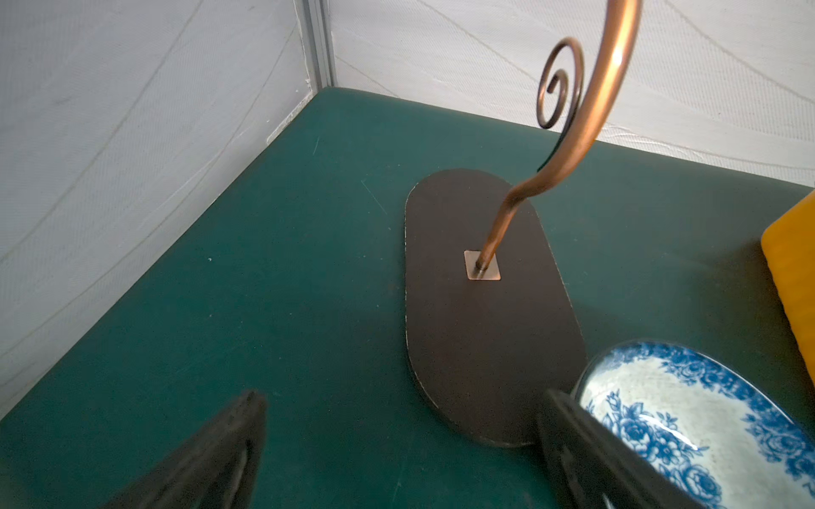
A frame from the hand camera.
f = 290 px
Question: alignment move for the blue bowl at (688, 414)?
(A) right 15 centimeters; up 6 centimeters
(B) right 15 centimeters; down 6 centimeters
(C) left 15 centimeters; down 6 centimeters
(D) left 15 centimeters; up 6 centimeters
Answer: B

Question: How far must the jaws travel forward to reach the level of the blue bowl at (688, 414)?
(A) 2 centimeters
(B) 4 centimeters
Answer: B

